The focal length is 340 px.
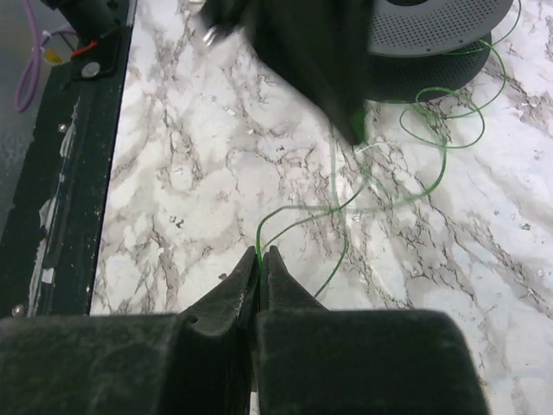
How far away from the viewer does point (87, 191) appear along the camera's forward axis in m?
0.404

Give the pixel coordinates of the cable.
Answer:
(443, 173)

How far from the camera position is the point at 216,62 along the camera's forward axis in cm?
45.9

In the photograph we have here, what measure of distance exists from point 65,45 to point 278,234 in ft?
1.643

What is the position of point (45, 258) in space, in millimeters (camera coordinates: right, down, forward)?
(-260, 53, 372)

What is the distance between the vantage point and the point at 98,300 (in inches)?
13.38

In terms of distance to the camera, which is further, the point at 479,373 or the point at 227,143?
the point at 227,143

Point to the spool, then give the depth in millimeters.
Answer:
(432, 35), 321 millimeters

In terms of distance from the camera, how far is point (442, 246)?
301 millimetres

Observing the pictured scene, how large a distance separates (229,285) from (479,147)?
0.331 meters

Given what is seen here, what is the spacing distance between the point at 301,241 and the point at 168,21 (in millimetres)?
423

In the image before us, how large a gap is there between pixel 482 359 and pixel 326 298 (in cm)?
12.9

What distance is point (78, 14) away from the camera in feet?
1.581

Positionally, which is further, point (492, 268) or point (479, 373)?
point (492, 268)

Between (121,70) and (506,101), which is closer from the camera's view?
(506,101)

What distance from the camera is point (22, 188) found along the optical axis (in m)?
0.421

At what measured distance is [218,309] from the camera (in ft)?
0.262

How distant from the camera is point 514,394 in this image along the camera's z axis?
0.247m

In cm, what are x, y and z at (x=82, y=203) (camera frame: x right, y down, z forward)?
(-23.2, -0.8, 39.7)
